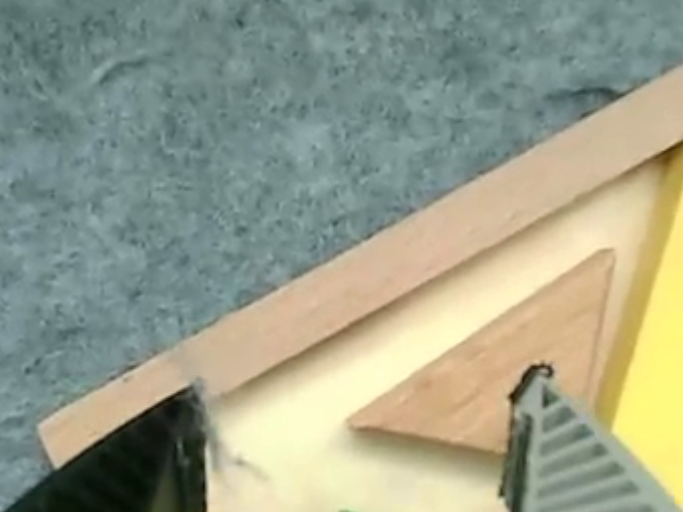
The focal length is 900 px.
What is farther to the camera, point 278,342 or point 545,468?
point 278,342

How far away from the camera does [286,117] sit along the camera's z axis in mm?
149

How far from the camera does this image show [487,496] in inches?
5.88

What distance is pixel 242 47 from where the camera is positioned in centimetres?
14.9

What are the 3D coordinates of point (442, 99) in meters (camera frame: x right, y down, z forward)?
(0.016, -0.026, 0.152)

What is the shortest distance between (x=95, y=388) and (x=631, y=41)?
4.11 inches

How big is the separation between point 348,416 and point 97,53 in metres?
0.07

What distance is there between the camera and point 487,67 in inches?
6.00

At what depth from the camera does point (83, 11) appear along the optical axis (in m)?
0.15

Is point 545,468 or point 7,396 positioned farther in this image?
point 7,396

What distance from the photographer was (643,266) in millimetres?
149

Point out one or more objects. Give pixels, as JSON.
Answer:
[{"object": "plain wooden triangle", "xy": [501, 378]}]

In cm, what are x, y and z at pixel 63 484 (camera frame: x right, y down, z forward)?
(-3.2, 2.7, 10.2)

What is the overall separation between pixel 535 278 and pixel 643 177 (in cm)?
2.3

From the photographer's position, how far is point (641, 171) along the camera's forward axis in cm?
14.9

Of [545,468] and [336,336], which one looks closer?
[545,468]

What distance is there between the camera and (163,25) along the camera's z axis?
148mm
